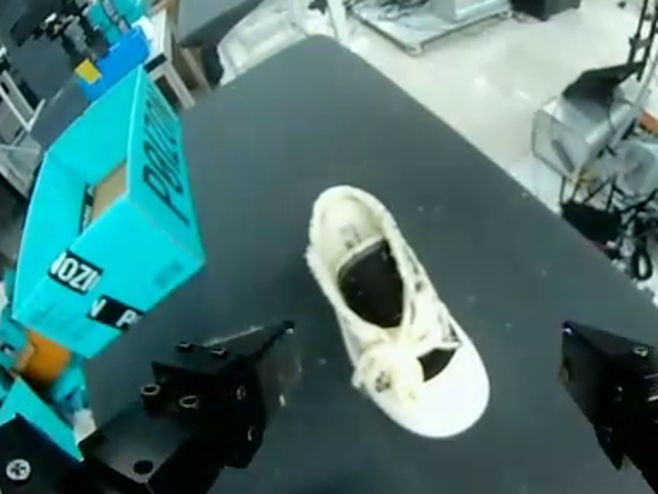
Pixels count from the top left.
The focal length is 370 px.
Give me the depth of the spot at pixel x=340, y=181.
about 45.1cm
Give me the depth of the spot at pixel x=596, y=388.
about 7.0cm
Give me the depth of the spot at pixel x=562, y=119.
about 87.3cm
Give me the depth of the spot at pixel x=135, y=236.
about 38.4cm
